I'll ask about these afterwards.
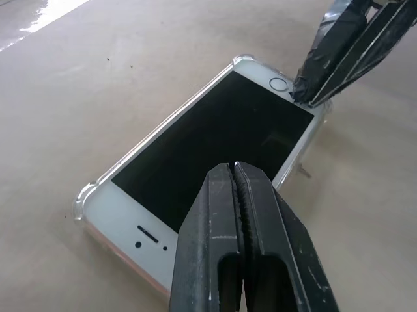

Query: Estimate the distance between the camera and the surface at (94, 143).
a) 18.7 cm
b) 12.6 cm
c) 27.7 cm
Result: b)
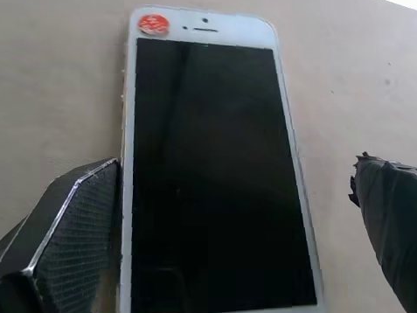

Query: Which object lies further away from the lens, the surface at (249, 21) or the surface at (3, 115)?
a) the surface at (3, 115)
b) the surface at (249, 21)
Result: b)
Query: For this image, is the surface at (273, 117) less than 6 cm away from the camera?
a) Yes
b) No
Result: b)
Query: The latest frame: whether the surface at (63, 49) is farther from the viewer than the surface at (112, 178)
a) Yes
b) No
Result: a)
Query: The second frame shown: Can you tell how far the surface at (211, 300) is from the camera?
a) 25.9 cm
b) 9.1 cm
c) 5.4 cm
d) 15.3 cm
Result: b)
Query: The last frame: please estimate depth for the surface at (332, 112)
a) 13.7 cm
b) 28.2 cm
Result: a)
